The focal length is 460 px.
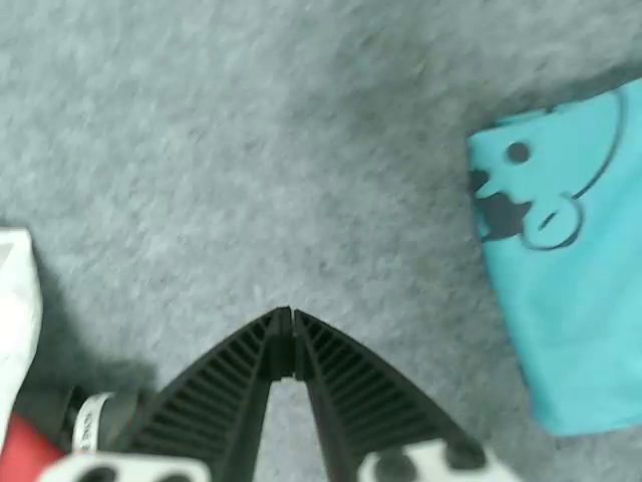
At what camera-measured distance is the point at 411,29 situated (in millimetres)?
187

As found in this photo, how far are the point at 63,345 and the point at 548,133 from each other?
24.3 cm

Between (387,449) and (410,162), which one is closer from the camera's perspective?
(387,449)

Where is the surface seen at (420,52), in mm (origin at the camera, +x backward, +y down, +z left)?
(-189, -76, -45)

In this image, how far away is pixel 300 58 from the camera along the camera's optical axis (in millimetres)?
192

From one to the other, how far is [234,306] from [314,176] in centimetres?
7.5

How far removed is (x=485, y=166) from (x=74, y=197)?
183mm

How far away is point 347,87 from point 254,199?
64 mm

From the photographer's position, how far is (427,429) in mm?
84

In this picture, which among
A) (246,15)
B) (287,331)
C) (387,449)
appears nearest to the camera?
(387,449)

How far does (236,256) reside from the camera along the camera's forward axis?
8.49 inches

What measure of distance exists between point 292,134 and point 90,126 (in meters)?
0.090

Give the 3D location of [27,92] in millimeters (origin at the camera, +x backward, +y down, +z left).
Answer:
(-202, -64, 125)

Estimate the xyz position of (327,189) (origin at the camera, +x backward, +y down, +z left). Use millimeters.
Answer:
(-206, -22, -7)

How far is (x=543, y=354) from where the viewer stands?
8.06 inches

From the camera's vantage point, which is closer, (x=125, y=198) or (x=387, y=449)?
(x=387, y=449)

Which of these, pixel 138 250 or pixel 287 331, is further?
pixel 138 250

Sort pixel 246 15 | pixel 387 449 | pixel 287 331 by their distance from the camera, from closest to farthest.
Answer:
1. pixel 387 449
2. pixel 287 331
3. pixel 246 15

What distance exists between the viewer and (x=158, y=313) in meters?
0.224

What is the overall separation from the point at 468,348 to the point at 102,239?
0.604ft

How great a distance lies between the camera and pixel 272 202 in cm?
20.8

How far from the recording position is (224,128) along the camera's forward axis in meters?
0.200

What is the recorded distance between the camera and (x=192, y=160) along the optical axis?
0.205 metres
